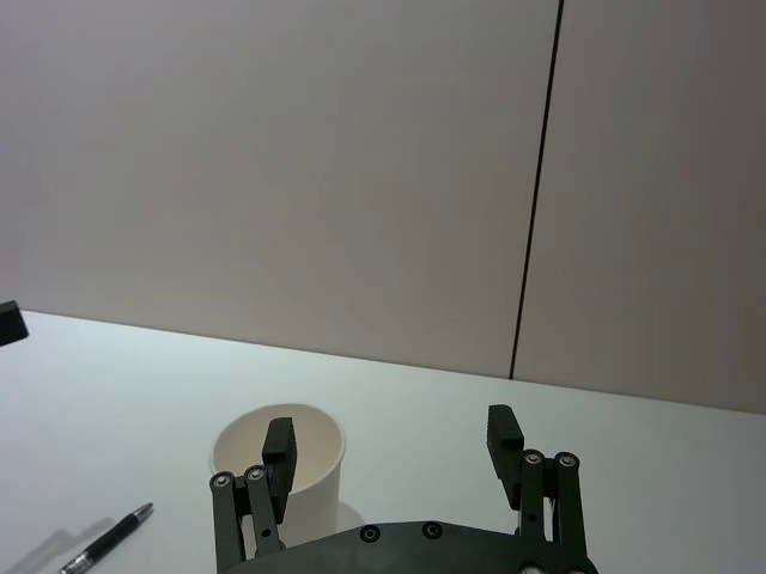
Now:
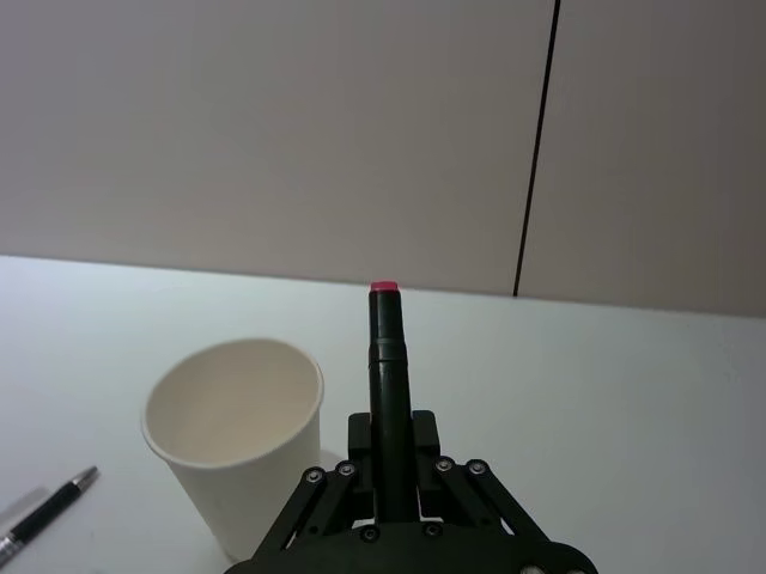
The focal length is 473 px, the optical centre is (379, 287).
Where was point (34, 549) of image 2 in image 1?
[102, 566]
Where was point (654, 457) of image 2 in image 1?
out of view
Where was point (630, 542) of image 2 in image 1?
out of view
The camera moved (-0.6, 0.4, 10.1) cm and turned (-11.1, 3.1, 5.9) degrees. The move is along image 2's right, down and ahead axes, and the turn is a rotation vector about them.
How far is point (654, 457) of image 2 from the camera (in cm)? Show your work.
In image 1: out of view, so can't triangulate
Depth ≈ 31.8 cm
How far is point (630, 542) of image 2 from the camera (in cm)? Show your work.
In image 1: out of view, so can't triangulate
Depth ≈ 28.2 cm
